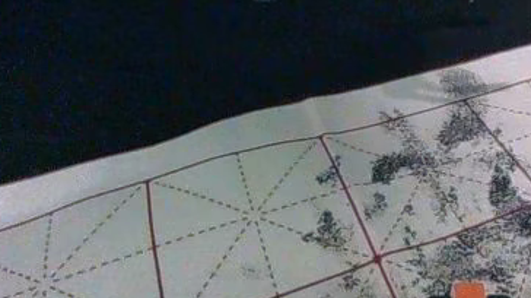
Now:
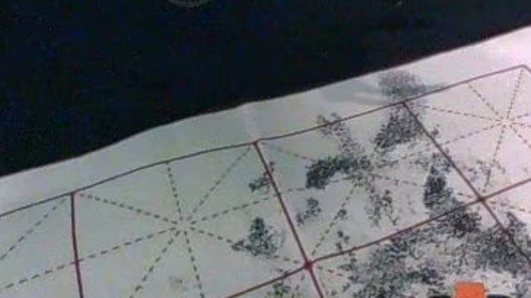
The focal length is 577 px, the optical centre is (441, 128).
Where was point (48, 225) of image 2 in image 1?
[126, 211]
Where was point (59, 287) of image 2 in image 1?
[138, 271]
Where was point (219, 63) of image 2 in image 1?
[283, 58]
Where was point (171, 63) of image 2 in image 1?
[236, 57]
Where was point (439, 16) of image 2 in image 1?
[498, 16]
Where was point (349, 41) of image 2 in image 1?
[409, 39]
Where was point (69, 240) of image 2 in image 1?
[146, 226]
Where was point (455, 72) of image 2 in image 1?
[516, 71]
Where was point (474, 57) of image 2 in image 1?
out of view
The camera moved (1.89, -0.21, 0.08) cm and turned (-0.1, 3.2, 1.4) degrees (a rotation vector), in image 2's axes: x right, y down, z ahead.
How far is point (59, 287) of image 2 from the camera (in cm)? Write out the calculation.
Same point in image 1: (138, 271)
Lens distortion: too large to triangulate
Depth by eye ≈ 26.5 cm
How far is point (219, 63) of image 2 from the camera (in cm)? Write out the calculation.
Same point in image 1: (283, 58)
Lens distortion: small
Corrected for the turn = (283, 58) rotated by (0.1, -3.2, -1.4) degrees = (246, 60)
Disparity in x = 246 - 219 = 27 px
Pixels from centre = 246 - 441 = -195 px
Depth = (focal length * move right - pixels from centre * move ahead) / disparity = (577 * 1.89 - (-195) * 0.08) / 27 = (1090.53 - (-15.6)) / 27 = 1106.13 / 27 = 41.0 cm
